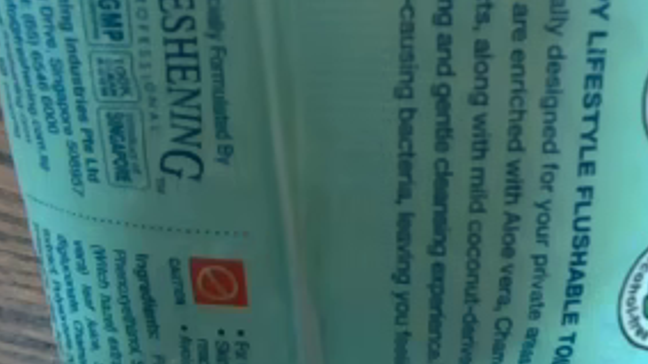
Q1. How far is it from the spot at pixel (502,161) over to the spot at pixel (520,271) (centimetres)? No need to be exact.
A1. 1 cm

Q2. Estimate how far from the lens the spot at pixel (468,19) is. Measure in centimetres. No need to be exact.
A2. 7 cm

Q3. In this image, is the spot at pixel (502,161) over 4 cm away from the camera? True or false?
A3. true

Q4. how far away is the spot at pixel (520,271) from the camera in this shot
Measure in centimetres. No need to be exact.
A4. 7 cm

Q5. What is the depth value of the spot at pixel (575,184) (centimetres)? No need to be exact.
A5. 7 cm

